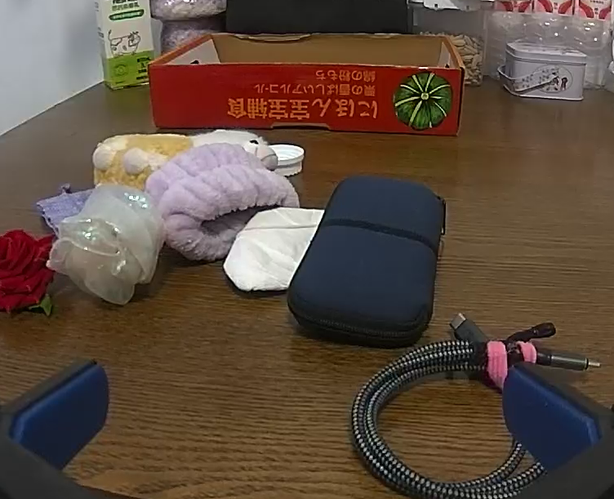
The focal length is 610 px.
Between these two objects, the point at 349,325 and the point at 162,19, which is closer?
the point at 349,325

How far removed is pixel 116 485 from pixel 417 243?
0.20m

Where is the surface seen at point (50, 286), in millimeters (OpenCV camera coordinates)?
(-160, 24, 356)

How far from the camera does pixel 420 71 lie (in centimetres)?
57.0

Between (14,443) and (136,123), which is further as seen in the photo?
(136,123)

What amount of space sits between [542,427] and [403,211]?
259mm

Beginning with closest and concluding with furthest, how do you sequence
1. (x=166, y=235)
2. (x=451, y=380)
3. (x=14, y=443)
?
(x=14, y=443), (x=451, y=380), (x=166, y=235)

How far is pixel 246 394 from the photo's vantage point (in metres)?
0.28

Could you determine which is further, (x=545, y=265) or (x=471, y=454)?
(x=545, y=265)

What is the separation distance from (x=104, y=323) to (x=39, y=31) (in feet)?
2.93

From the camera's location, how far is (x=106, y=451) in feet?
0.79

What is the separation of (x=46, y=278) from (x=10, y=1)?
89.9 centimetres

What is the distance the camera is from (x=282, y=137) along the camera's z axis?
598mm

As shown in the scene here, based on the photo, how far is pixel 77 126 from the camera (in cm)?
67.5

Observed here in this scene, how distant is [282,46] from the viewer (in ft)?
2.63

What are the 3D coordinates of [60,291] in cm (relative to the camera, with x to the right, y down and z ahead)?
(-15.2, 2.7, 35.2)

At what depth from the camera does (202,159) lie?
1.252 ft

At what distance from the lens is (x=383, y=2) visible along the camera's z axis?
2.497 feet

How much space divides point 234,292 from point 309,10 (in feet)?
1.85

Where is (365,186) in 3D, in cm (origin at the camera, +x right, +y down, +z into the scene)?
(3.7, -4.0, 38.5)

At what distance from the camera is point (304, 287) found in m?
0.30

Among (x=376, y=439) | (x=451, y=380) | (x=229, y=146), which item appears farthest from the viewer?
(x=229, y=146)

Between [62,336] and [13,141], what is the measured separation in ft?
1.39
